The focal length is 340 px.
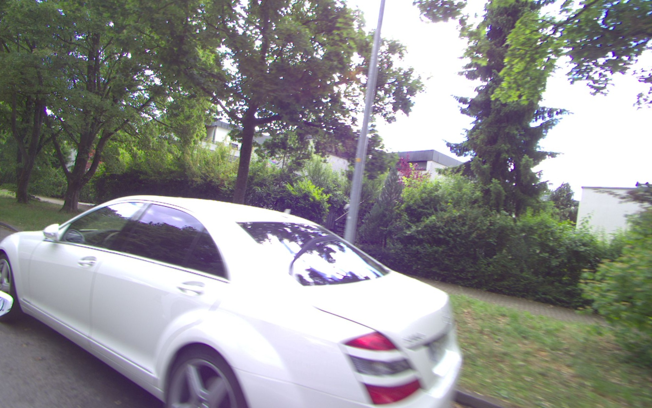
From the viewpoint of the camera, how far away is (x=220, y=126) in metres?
28.1

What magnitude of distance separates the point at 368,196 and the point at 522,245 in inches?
233

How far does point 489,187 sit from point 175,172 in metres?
14.0

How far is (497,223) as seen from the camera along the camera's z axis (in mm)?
9857

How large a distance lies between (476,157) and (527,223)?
349 cm

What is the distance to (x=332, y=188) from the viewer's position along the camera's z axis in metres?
15.5

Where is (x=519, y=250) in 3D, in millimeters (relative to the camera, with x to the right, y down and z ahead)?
(5999, 1132, 10487)

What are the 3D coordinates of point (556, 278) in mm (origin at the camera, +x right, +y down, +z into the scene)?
(6376, 1754, 9336)

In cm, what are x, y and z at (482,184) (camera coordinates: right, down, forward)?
(513, -92, 1110)

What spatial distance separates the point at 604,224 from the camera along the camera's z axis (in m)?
14.2

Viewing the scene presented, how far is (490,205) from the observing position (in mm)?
10996

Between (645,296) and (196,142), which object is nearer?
(645,296)

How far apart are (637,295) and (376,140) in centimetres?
435

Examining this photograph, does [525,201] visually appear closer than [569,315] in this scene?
No

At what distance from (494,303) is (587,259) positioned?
9.74 ft

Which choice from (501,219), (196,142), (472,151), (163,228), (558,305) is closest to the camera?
(163,228)

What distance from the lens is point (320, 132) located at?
303 inches

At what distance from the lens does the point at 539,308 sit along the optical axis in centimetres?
779

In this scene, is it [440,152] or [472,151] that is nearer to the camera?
[472,151]

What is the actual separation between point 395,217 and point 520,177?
455 cm

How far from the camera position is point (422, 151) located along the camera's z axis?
17.9m

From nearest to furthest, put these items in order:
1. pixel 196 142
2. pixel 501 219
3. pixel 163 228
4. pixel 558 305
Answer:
pixel 163 228, pixel 558 305, pixel 501 219, pixel 196 142

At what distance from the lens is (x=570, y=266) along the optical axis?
28.9 feet
